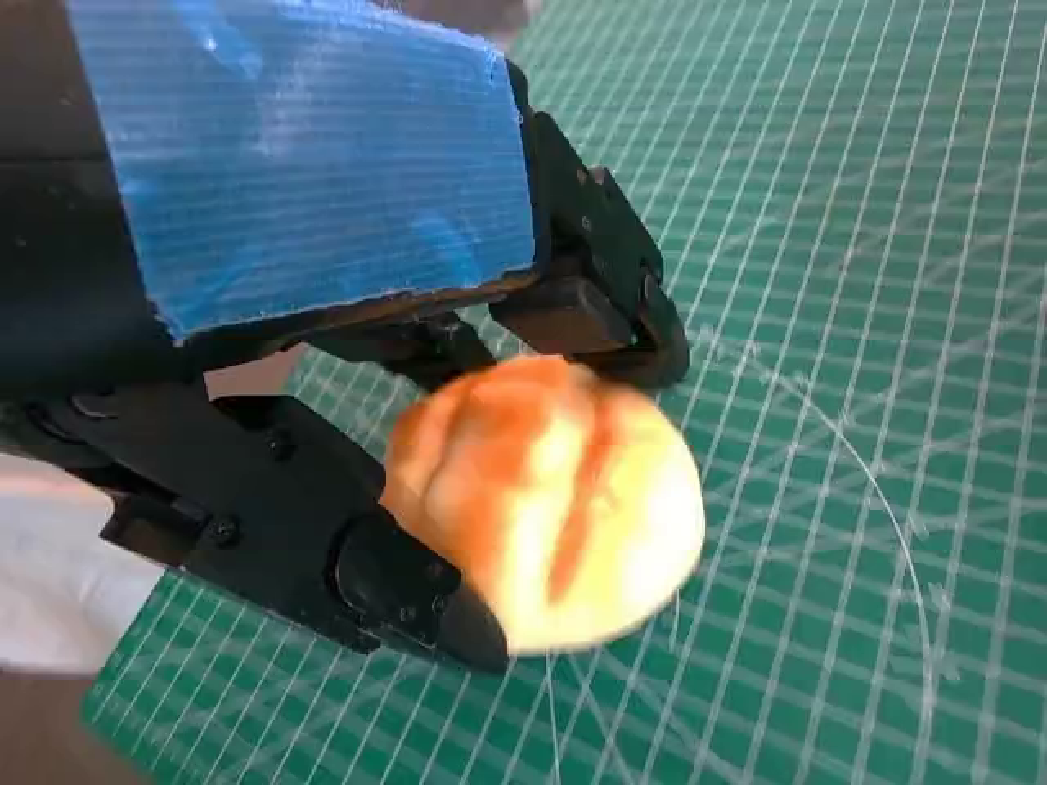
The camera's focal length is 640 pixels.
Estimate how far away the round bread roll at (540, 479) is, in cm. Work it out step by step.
True size ≈ 6.5 cm
Endpoints: (456, 381), (654, 612)
Size in the image = √((654 - 456)² + (612 - 381)²) = 304 px
Depth = focal length · true size / size in the image = 640 · 6.5 / 304 = 13.7 cm
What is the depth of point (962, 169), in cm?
18.9
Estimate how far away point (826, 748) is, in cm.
13.0
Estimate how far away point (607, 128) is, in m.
0.252
